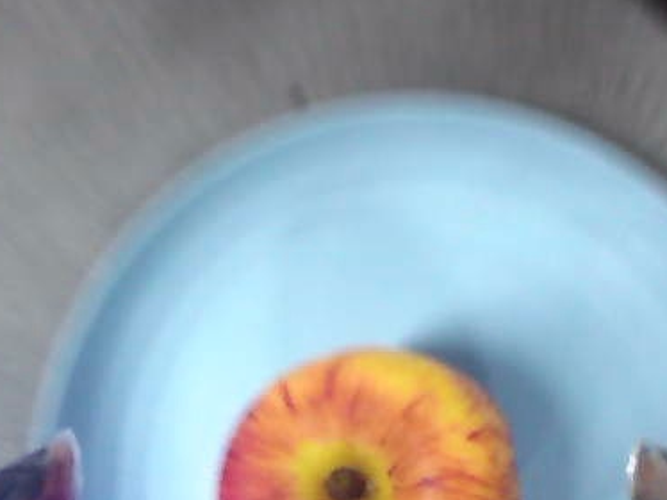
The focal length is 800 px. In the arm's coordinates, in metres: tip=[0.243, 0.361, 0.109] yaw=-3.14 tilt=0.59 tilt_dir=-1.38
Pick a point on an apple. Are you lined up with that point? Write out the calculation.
Apple: at (371, 491)
Where the gripper would land: (375, 464)
Error right in the picture ≈ -0.001 m
Error up in the picture ≈ -0.006 m
Picture right, in the arm's axes = (cos(yaw), sin(yaw)) = (cos(-3.14), sin(-3.14)) = (-1.000, -0.002)
Picture up, in the arm's axes = (-sin(yaw), cos(yaw)) = (0.002, -1.000)
Move = error right × picture right + error up × picture up = -0.001 × (-1.000, -0.002) + (-0.006) × (0.002, -1.000) = (0.001, 0.006) m
New position = tip + move = (0.243, 0.361) + (0.001, 0.006) = (0.244, 0.367) m
Distance to move = √(0.001² + 0.006²) = 0.006 m
Lined up (within 0.02 m)? 0.006 < 0.02, so yes
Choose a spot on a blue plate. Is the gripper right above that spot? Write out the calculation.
Blue plate: at (475, 233)
Where the gripper would land: (375, 464)
Error right in the picture ≈ 0.022 m
Error up in the picture ≈ 0.065 m
Picture right, in the arm's axes = (cos(yaw), sin(yaw)) = (cos(-3.14), sin(-3.14)) = (-1.000, -0.002)
Picture up, in the arm's axes = (-sin(yaw), cos(yaw)) = (0.002, -1.000)
Move = error right × picture right + error up × picture up = 0.022 × (-1.000, -0.002) + 0.065 × (0.002, -1.000) = (-0.022, -0.065) m
New position = tip + move = (0.243, 0.361) + (-0.022, -0.065) = (0.221, 0.296) m
Distance to move = √((-0.022)² + (-0.065)²) = 0.069 m
Lined up (within 0.02 m)? 0.069 ≥ 0.02, so no
